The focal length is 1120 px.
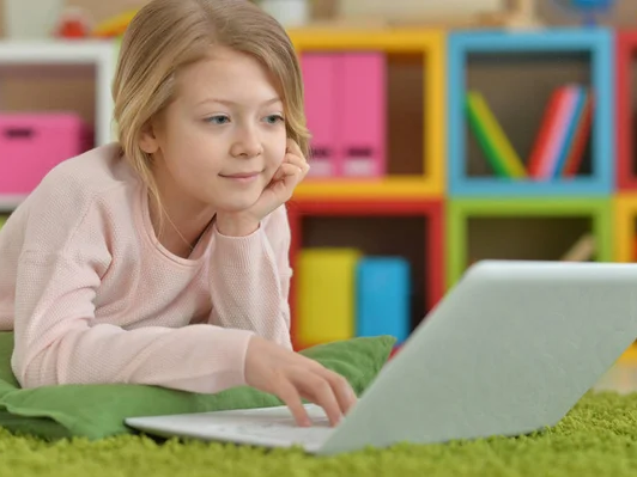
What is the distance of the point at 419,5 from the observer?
113 inches

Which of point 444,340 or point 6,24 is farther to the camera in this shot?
point 6,24

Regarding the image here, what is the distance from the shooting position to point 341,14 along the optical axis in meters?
2.91

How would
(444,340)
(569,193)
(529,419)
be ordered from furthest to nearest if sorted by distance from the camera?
1. (569,193)
2. (529,419)
3. (444,340)

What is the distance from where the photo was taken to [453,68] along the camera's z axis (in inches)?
109

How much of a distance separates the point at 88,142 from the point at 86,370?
6.22 ft

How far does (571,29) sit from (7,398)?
2084mm

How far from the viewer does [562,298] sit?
2.78ft

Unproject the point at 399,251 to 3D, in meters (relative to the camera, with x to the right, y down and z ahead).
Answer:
(0.23, 0.04, 3.14)

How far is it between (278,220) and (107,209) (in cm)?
25

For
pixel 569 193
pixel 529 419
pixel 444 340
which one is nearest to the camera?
pixel 444 340

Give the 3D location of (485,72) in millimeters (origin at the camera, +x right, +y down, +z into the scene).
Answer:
(463, -462, 3102)

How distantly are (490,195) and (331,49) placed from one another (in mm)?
548

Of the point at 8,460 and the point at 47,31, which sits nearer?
the point at 8,460

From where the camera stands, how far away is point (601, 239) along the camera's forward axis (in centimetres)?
272

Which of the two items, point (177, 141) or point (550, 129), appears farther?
point (550, 129)

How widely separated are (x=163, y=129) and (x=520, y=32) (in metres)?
1.75

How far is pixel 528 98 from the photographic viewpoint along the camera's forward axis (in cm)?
308

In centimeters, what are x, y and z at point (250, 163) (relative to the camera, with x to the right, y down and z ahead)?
(-7, -8, 119)

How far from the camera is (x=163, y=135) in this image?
4.03 feet

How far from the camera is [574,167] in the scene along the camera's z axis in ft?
9.30

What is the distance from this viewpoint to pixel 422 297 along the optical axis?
308cm

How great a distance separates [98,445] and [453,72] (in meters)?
2.00
